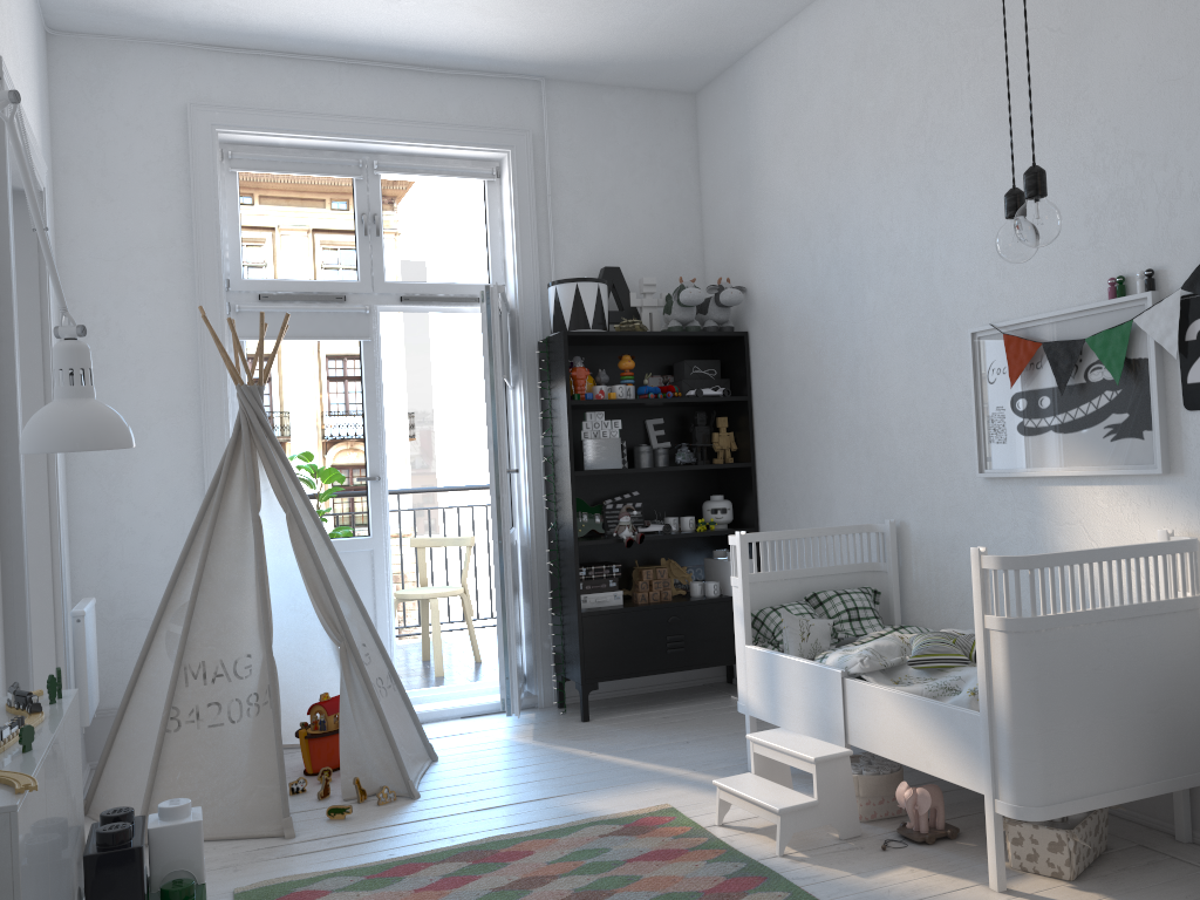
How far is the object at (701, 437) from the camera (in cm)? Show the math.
Edge pixels: (701, 410), (701, 464)
Real size ≈ 25.6 cm
Size in the image = 464 − 410 = 54 px
Focal length ≈ 1040 px
Depth = focal length × real size ÷ size in the image = 1040 × 25.6 ÷ 54 = 493.0 cm
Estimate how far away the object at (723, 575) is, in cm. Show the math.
Edge pixels: (728, 549), (728, 596)
Real size ≈ 21.9 cm
Size in the image = 596 − 549 = 47 px
Depth = focal length × real size ÷ size in the image = 1040 × 21.9 ÷ 47 = 484.6 cm
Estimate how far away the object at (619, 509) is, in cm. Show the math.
Edge pixels: (635, 491), (635, 531)
Real size ≈ 19.0 cm
Size in the image = 531 − 491 = 40 px
Depth = focal length × real size ÷ size in the image = 1040 × 19.0 ÷ 40 = 494.0 cm
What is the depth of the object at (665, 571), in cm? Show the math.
Edge pixels: (632, 574), (692, 576)
Real size ≈ 28.1 cm
Size in the image = √((692 − 632)² + (576 − 574)²) = 60 px
Depth = focal length × real size ÷ size in the image = 1040 × 28.1 ÷ 60 = 487.1 cm
